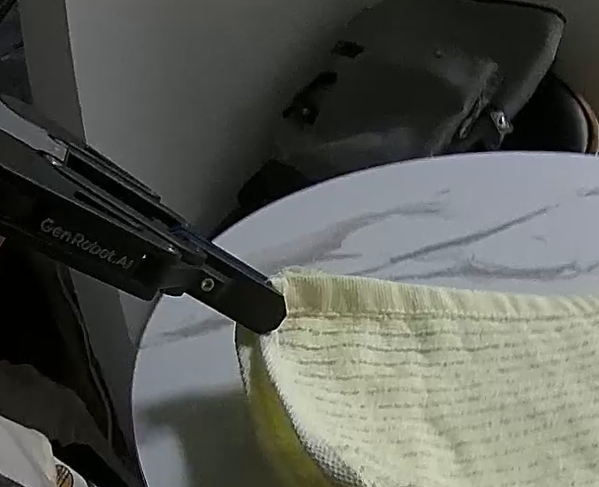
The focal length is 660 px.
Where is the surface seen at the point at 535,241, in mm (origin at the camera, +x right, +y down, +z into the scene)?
(153, -4, 411)

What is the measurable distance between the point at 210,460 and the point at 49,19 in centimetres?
81.5

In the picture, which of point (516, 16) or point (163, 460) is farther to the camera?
point (516, 16)

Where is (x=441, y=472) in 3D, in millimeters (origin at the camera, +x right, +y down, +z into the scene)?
(50, 81, 220)

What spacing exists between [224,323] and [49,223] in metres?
0.171

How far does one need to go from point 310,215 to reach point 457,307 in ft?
0.619

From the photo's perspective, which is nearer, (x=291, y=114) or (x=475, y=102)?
(x=475, y=102)

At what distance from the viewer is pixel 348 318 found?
11.59 inches

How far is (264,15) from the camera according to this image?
39.68 inches

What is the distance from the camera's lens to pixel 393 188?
1.700ft

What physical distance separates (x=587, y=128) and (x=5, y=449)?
85.3 cm

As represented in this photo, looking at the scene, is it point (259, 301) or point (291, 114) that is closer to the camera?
point (259, 301)

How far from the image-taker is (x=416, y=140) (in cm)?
88.1

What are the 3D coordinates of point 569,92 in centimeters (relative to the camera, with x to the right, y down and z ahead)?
(39.1, -23.9, 90.6)

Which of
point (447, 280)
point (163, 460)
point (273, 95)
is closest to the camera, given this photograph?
point (163, 460)

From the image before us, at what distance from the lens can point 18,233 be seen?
0.611 ft

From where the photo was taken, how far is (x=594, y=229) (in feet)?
1.391

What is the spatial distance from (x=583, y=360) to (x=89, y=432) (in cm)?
130.2

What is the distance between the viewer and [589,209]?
0.460 metres

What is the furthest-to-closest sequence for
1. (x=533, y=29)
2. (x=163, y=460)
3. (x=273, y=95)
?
(x=273, y=95)
(x=533, y=29)
(x=163, y=460)

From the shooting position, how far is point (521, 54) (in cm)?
86.6

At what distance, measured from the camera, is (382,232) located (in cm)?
43.7

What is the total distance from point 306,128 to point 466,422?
30.61 inches
